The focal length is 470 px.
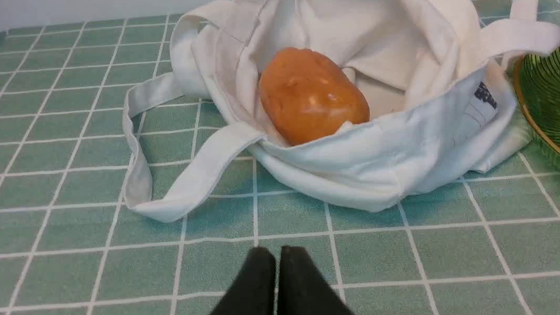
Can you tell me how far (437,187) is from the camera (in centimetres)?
31.2

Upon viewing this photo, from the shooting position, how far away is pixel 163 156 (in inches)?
14.37

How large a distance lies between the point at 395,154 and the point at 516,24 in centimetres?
10.9

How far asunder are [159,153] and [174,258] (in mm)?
105

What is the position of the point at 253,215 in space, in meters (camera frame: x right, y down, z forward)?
(-0.018, 0.039, 0.316)

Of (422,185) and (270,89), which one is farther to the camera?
(270,89)

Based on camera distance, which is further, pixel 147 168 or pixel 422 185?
pixel 147 168

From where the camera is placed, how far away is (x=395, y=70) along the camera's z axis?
39.7cm

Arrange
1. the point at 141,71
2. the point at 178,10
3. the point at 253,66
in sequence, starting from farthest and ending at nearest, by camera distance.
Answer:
1. the point at 178,10
2. the point at 141,71
3. the point at 253,66

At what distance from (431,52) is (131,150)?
0.23 m

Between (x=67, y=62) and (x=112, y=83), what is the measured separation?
0.236ft

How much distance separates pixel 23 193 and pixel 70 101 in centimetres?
11.8

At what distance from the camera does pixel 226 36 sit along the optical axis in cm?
36.2

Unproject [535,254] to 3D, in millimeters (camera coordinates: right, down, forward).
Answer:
(151, 57, 285)

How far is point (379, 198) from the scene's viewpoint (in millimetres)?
277

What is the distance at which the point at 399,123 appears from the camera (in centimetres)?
26.4

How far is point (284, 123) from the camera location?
1.084 feet

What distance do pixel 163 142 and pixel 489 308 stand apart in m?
0.26

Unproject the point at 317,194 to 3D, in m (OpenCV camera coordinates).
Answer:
(0.023, 0.023, 0.292)

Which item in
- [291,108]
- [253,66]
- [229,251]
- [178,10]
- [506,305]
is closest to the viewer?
[506,305]

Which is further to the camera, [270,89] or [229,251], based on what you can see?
[270,89]

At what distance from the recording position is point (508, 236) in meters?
0.30

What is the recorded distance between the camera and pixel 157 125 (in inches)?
15.57
